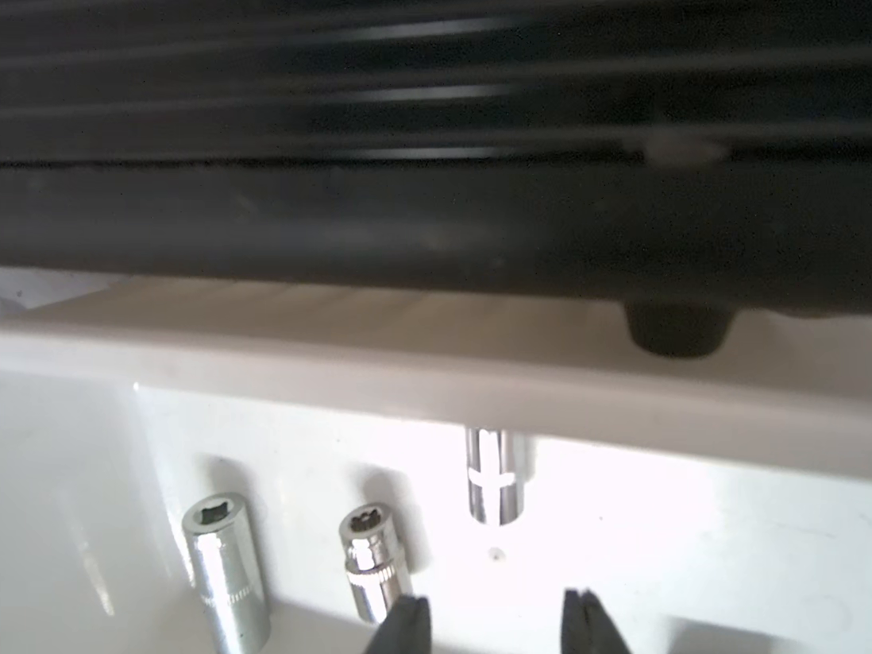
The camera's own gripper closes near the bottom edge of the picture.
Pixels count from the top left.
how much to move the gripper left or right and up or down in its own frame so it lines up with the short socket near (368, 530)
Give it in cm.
3.4 cm left, then 2.1 cm down
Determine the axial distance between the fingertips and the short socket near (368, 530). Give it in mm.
39 mm
